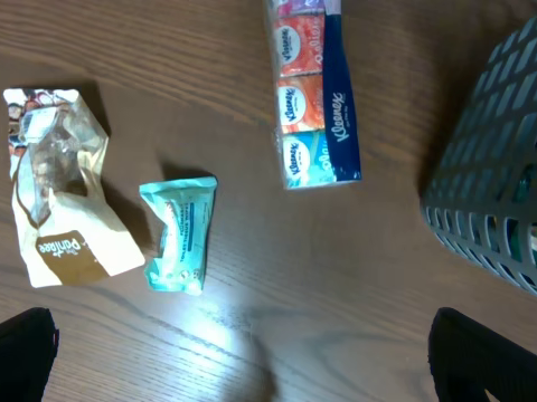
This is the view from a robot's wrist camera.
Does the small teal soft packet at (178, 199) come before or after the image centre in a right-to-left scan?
After
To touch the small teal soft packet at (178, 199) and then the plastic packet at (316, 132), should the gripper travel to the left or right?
Right
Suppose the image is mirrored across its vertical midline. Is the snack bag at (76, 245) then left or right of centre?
Right
